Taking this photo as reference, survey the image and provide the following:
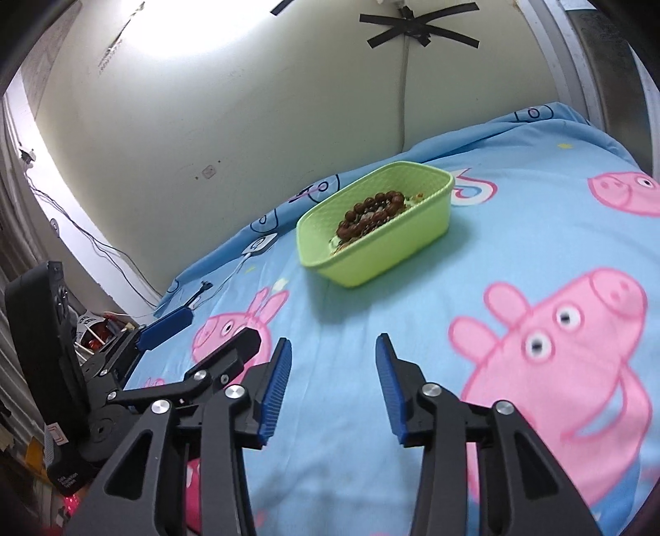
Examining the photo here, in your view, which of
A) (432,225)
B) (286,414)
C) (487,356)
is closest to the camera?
(487,356)

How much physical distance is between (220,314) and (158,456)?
39.1 cm

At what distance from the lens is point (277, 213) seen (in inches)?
19.60

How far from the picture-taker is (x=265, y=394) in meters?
0.078

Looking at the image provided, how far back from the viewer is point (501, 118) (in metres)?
0.295

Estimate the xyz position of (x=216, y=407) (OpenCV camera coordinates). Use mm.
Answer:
(-36, 39, 66)

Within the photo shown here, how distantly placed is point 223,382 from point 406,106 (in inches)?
18.18

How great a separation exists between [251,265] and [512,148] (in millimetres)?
510

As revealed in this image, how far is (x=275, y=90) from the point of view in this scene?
0.354m

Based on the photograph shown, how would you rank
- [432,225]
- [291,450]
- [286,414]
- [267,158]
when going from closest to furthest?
1. [291,450]
2. [286,414]
3. [432,225]
4. [267,158]

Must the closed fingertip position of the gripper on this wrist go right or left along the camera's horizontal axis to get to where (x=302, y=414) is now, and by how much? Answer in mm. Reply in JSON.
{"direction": "left", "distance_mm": 25}

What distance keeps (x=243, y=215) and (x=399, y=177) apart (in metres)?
0.364

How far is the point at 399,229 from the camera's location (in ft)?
0.679

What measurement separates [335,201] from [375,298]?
183 mm

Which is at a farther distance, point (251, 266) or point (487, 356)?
point (251, 266)

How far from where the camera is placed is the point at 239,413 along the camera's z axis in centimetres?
6.8

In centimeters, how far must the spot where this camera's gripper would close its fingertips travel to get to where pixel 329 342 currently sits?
9.5

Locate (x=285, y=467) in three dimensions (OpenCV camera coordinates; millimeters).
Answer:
(-35, 139, 150)

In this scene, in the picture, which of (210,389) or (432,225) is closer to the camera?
(210,389)

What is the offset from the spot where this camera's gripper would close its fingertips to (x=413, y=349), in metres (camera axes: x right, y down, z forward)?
(0.057, 0.012, 0.041)

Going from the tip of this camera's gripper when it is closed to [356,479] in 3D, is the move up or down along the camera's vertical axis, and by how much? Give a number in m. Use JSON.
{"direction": "down", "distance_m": 0.088}

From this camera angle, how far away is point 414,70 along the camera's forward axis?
30.0cm

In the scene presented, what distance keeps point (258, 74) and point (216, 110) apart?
11.3 centimetres

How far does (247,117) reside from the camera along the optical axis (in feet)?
1.286

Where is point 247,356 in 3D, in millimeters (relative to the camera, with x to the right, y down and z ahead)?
(-50, 44, 139)

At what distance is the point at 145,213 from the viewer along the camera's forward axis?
0.562 meters

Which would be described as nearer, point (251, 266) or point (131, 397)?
point (131, 397)
